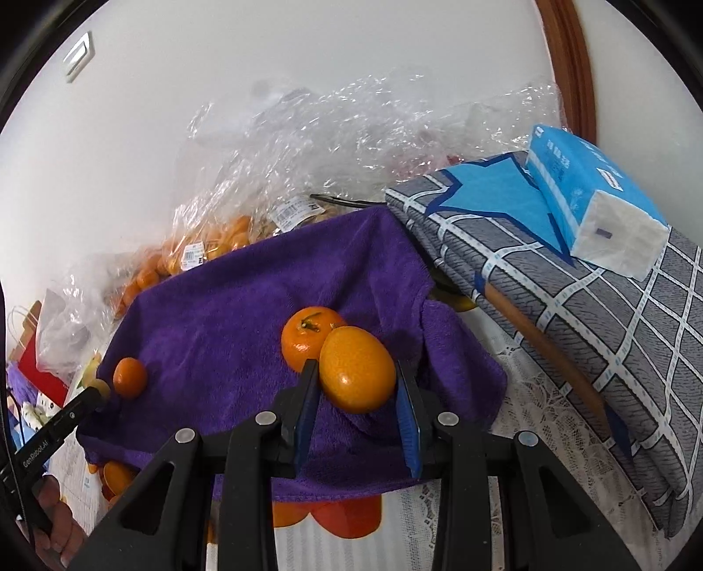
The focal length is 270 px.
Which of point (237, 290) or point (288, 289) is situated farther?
point (237, 290)

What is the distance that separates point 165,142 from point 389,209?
37.4 cm

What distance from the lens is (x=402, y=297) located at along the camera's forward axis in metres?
0.158

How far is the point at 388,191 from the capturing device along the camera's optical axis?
8.47 inches

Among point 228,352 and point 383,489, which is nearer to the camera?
point 383,489

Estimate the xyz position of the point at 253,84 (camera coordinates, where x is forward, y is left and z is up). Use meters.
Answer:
(0.266, 0.144, 0.297)

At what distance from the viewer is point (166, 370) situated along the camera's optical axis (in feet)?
0.661

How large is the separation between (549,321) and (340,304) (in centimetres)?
13.6

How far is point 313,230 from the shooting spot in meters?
0.237

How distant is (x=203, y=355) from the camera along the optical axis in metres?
0.203

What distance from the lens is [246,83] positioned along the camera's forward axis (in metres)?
0.264

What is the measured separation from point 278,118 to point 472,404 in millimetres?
378

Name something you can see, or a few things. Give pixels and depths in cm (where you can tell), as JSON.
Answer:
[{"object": "smaller mandarin", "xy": [130, 377], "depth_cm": 17.5}, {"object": "blue tissue pack", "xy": [589, 198]}, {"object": "folded grey checked cloth", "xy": [593, 316]}, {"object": "oval orange fruit", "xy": [357, 368], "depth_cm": 10.0}]

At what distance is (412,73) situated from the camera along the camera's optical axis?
0.275 m

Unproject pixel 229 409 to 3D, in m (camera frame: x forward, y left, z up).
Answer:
(0.158, 0.086, -0.075)

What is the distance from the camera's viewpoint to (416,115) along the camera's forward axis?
282 mm

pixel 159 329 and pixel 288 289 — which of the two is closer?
pixel 288 289

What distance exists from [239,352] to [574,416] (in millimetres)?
228
